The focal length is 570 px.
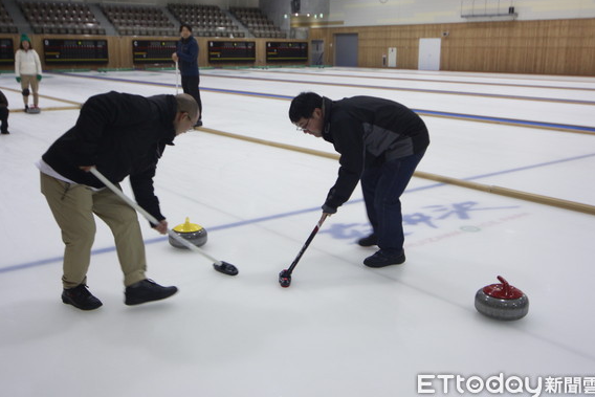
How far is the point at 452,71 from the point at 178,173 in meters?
25.7

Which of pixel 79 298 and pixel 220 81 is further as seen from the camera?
pixel 220 81

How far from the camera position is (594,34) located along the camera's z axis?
23913 mm

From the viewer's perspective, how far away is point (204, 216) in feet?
16.3

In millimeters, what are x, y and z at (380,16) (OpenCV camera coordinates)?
(4824, -10560, 32854)

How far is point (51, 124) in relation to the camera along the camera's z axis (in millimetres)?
9908

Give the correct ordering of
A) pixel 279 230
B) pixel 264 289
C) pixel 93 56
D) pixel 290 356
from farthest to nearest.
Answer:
pixel 93 56 → pixel 279 230 → pixel 264 289 → pixel 290 356

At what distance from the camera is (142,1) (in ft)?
115

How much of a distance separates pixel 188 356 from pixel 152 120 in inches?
47.2

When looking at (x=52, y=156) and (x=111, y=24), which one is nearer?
(x=52, y=156)

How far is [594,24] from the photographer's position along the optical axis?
940 inches

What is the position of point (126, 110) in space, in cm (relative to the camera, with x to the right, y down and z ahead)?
(-86, -44, 283)

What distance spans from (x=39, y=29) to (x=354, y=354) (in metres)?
30.4

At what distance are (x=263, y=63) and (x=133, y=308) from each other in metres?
32.9

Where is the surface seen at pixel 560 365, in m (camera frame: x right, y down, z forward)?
(1.24, 0.79, 2.69)

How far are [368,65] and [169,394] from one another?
3337 centimetres

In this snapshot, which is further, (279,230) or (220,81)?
(220,81)

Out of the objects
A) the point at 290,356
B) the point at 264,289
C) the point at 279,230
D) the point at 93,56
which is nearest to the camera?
the point at 290,356

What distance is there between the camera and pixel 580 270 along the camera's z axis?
12.5 feet

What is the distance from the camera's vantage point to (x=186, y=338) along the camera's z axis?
2905 mm

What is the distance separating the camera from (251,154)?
25.2 ft

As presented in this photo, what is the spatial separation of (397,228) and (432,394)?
1.51 metres

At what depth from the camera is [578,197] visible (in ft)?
18.0
